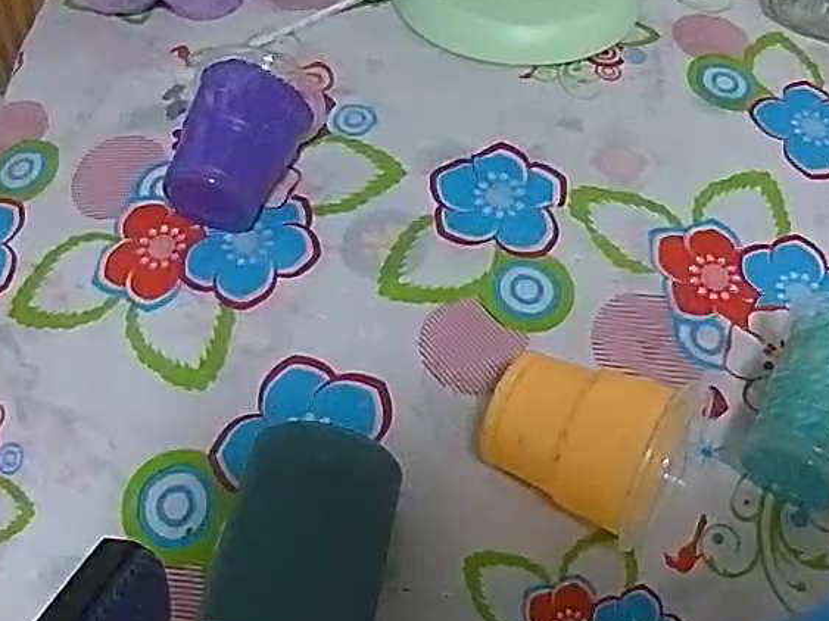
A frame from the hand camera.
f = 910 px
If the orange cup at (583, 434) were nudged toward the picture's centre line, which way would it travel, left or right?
left
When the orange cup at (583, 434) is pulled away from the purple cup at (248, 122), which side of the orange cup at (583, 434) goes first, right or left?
right
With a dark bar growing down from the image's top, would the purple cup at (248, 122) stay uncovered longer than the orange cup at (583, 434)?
no
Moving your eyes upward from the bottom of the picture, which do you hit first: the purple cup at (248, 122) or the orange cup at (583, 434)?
the orange cup
